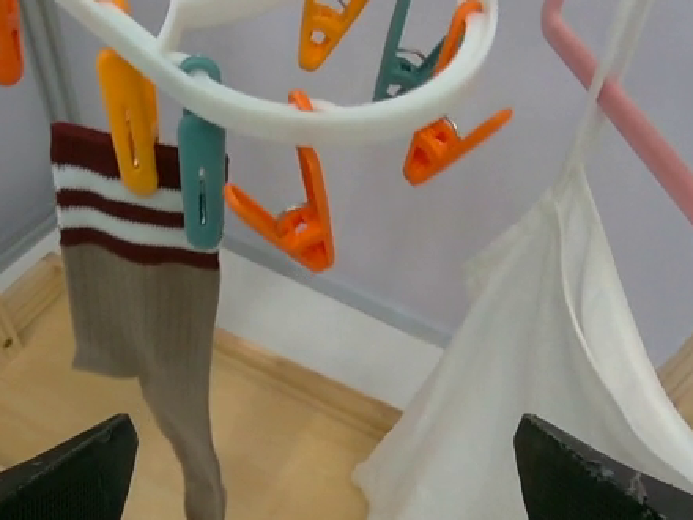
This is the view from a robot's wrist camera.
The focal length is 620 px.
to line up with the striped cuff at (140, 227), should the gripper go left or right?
left
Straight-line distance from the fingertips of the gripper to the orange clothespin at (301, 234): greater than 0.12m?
no
